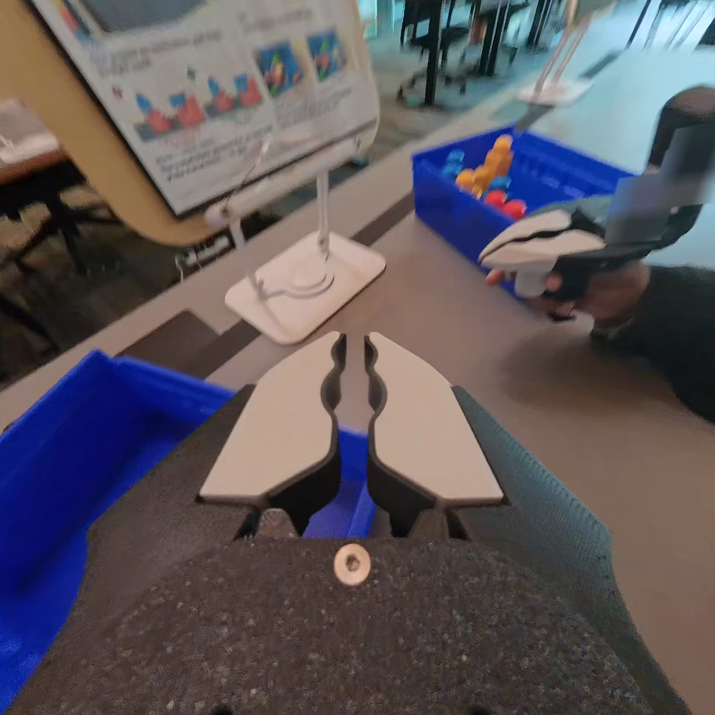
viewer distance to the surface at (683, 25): 256 centimetres
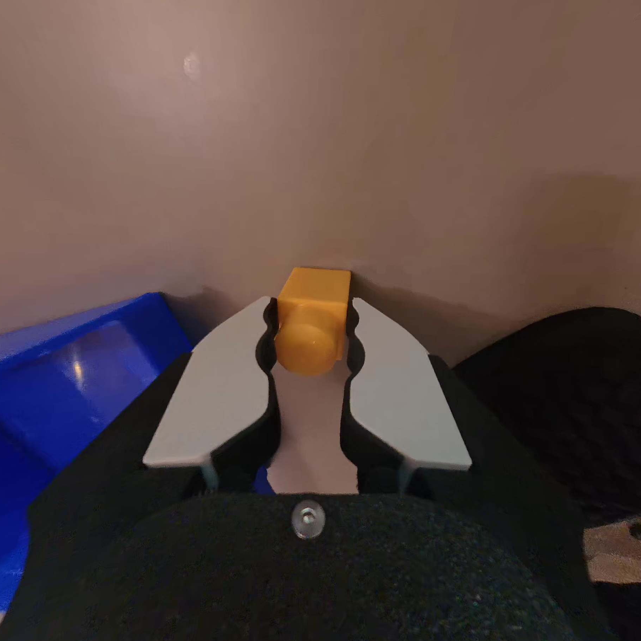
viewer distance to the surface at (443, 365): 9 centimetres
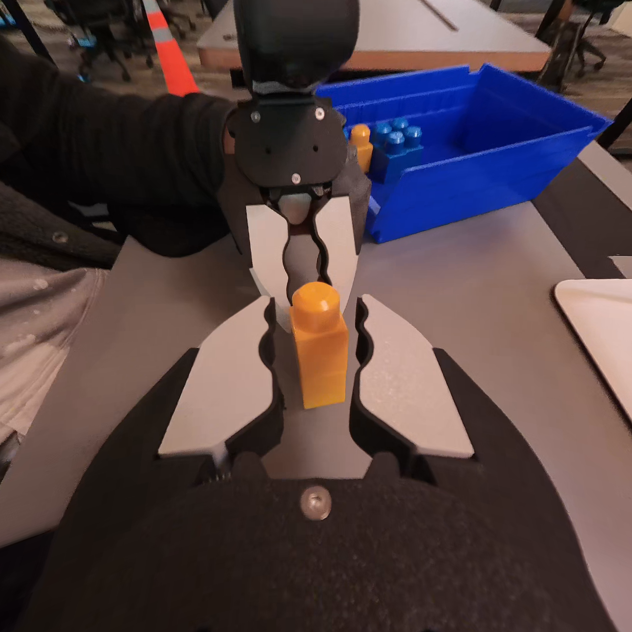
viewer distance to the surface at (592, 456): 21 centimetres
